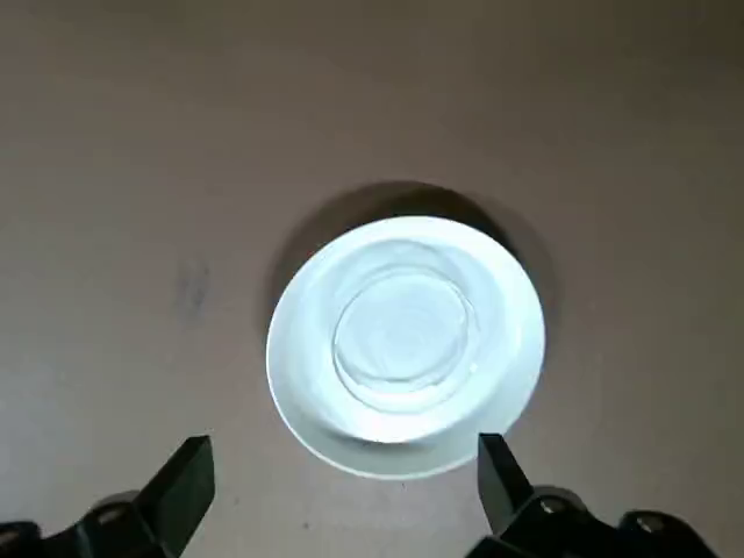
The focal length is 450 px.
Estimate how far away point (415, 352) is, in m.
0.314
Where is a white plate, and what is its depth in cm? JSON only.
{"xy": [407, 342], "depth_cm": 31.1}
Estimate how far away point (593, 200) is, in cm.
30.4
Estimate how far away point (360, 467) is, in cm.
31.5
